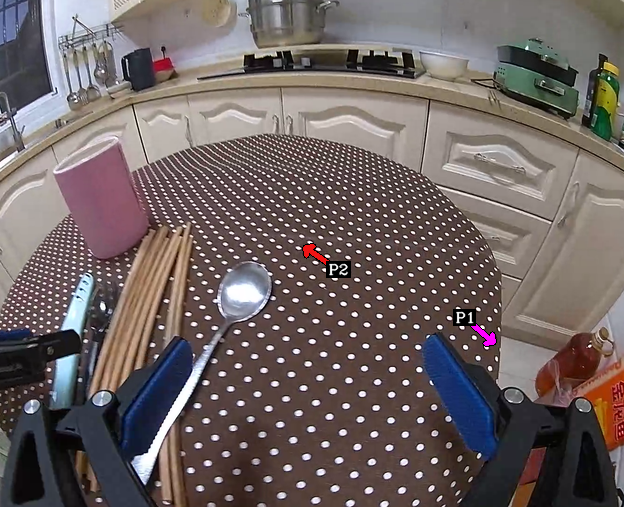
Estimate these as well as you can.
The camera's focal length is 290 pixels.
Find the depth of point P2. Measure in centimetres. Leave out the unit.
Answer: 24.6
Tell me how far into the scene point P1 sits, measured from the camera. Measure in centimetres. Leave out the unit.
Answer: 16.5
